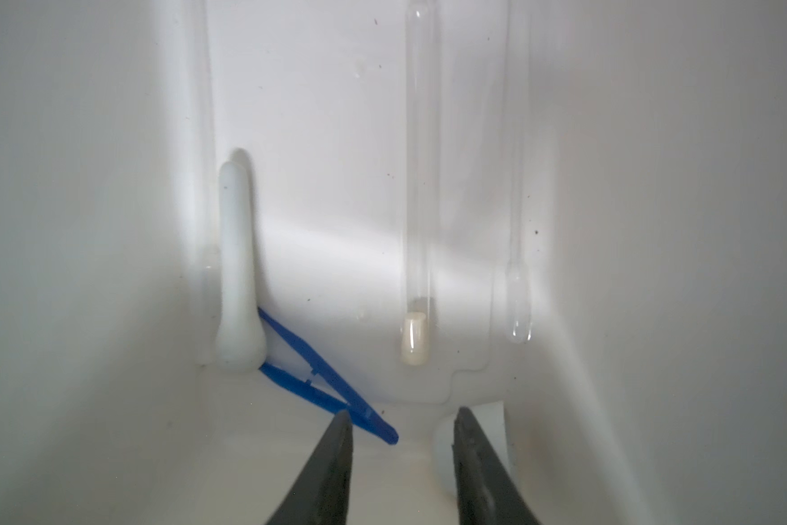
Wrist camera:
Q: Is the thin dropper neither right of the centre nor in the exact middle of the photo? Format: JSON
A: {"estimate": "no"}
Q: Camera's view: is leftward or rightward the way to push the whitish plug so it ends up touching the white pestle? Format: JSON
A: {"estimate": "leftward"}
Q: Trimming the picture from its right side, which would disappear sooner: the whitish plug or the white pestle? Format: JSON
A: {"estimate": "the whitish plug"}
